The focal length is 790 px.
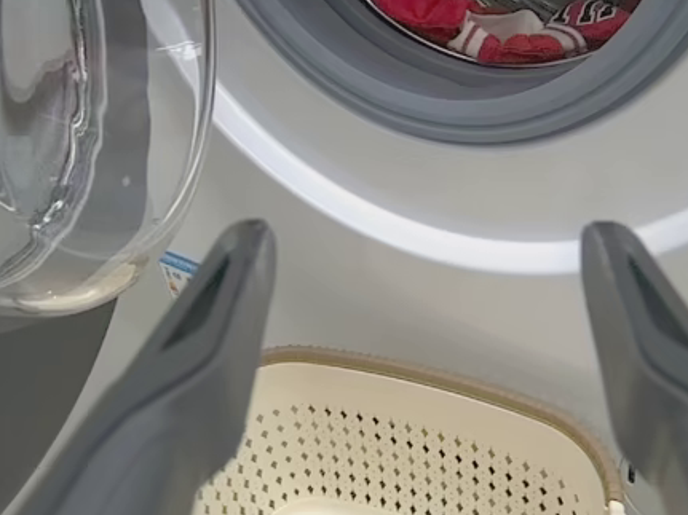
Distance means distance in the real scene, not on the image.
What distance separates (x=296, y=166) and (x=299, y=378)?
0.139 metres

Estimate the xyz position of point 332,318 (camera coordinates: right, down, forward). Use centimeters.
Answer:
(-0.8, 4.1, 55.2)

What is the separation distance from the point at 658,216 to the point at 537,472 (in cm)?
17.9

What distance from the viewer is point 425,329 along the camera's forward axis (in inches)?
19.68

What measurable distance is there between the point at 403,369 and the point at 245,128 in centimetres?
18.1

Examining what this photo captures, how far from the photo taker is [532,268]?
0.421 metres

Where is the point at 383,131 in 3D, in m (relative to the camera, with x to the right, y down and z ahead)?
(0.022, -0.073, 0.450)

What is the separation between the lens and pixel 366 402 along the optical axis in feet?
1.695

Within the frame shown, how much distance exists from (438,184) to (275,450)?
22.4cm

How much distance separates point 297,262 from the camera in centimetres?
53.5

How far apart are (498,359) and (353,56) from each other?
0.658 ft

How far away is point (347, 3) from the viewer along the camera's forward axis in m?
0.469

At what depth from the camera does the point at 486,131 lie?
1.315 ft

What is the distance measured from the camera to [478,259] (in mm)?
445

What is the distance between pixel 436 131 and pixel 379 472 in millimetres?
245

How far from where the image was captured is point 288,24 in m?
0.444

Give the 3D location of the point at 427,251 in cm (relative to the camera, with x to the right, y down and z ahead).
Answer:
(4.8, -0.4, 46.3)

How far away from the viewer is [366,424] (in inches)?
20.71
